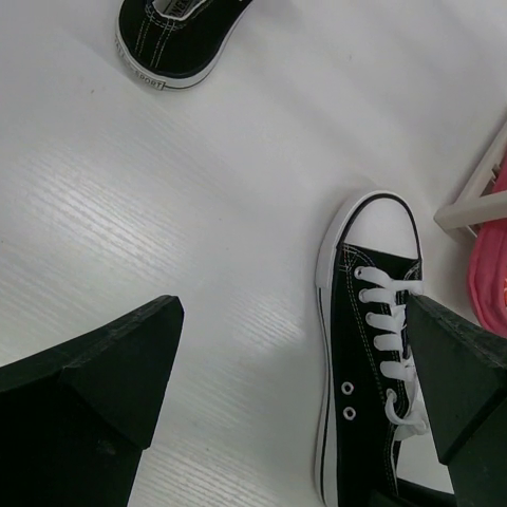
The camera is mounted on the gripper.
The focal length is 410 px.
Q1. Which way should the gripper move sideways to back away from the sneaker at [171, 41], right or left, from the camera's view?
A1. right

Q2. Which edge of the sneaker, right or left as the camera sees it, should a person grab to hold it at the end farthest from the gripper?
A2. left

